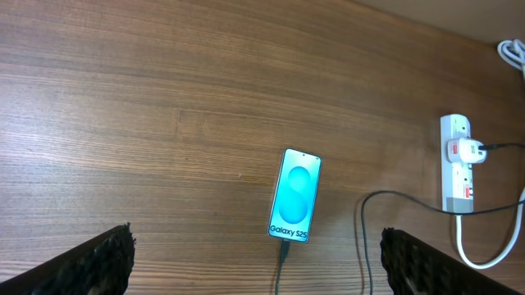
**Question:** The length of the phone is what? Use mm.
**Answer:** 142 mm

**Question:** camera to the phone distance pls
Use mm.
**Answer:** 445 mm

**Question:** Does the phone measure wider than 90 mm across? Return a boolean.
**Answer:** false

